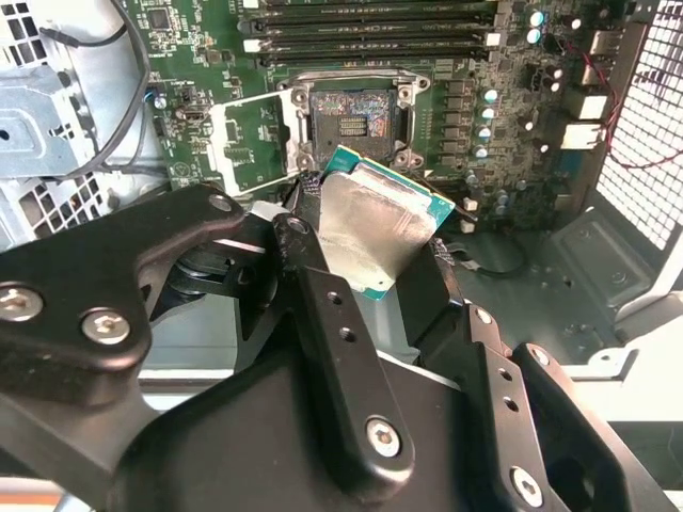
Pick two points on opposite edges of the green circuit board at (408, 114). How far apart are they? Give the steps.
Physical size ≈ 28.0 cm
Opposite edges: (155, 114), (555, 114)
Size in the image = 555 − 155 = 400 px
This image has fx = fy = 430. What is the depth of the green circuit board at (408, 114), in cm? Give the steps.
Distance from the camera = focal length × physical size / size in the image = 430 × 28.0 / 400 = 30.1 cm
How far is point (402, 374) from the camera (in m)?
0.086
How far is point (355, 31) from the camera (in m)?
0.265
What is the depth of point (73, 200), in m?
0.308
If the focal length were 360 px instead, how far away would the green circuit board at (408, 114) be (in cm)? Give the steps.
Distance from the camera = focal length × physical size / size in the image = 360 × 28.0 / 400 = 25.2 cm
